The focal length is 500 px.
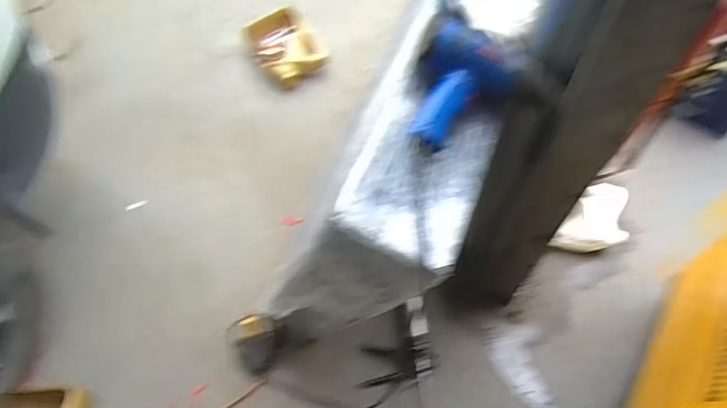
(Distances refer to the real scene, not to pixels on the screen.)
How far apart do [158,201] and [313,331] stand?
62.7 centimetres

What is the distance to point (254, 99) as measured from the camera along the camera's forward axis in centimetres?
177.4

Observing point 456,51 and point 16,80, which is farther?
point 16,80

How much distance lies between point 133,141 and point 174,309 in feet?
1.792

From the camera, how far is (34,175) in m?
1.250

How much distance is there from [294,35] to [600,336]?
4.653ft

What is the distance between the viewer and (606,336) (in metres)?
1.281

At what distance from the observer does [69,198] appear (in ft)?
4.379

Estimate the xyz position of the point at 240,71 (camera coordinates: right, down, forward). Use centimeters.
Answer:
(-44.6, -48.2, 183.8)

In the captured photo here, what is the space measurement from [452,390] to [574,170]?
0.674 m

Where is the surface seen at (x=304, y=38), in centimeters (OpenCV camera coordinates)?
(-21.3, -60.2, 184.7)

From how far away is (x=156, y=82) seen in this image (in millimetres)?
1735

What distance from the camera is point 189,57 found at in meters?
1.854

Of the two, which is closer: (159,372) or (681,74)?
(681,74)

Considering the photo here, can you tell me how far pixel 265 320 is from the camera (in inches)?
50.62

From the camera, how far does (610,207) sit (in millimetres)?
1368

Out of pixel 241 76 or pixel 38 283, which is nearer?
pixel 38 283

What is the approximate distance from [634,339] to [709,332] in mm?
336

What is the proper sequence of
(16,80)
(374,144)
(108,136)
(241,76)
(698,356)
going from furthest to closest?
(241,76) > (108,136) > (16,80) > (698,356) > (374,144)

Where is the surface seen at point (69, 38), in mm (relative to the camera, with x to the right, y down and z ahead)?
(-1039, -584, 1798)

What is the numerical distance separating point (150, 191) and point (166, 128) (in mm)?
233

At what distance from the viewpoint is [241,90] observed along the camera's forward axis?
178.5cm

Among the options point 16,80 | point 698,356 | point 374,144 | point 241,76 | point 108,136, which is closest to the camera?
point 374,144
